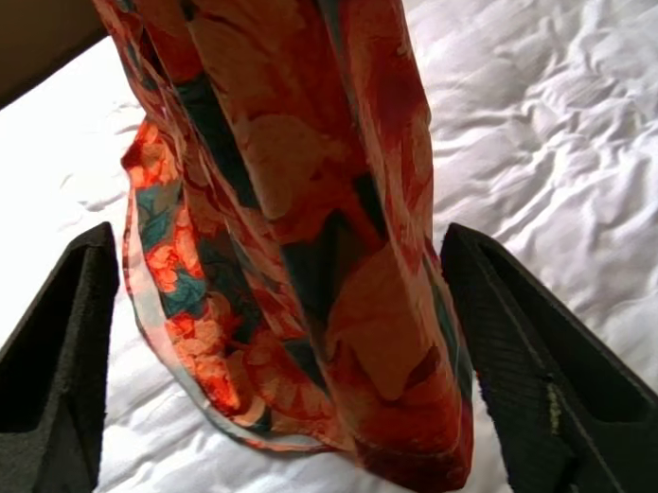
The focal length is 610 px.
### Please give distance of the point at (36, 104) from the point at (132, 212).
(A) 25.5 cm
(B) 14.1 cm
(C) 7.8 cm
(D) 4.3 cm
A

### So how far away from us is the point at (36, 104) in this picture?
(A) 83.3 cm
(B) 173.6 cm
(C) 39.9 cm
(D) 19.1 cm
A

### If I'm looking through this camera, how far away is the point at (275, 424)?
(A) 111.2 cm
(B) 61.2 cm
B

